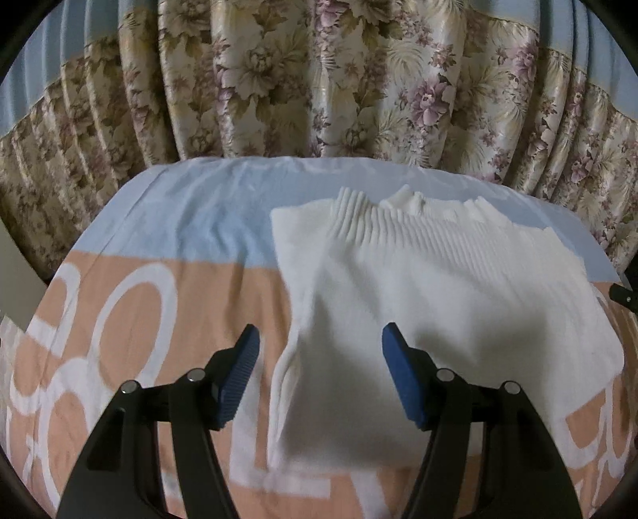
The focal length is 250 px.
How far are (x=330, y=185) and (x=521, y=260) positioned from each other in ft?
0.889

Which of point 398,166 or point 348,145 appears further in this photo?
point 348,145

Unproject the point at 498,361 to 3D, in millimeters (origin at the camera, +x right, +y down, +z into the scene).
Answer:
(139, 77, 141)

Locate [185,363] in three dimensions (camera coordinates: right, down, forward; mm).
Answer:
(-100, 76, 153)

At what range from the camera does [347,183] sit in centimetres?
32.1

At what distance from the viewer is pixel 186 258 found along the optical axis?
0.223m

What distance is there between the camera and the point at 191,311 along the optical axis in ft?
0.602

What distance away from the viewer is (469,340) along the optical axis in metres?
0.153

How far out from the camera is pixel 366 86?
462 millimetres

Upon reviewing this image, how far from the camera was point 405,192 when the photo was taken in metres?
0.298

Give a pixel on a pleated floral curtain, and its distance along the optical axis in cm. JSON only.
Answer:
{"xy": [319, 80], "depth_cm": 42.5}

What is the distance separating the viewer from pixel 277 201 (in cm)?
28.9

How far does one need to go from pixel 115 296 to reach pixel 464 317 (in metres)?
0.323

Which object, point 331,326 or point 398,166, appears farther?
point 398,166

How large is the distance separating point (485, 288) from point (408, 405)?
6.51 inches

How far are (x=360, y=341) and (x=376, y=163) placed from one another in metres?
0.315

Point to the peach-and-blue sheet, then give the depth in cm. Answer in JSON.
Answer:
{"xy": [168, 248], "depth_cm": 23.1}

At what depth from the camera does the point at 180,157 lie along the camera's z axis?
0.547m
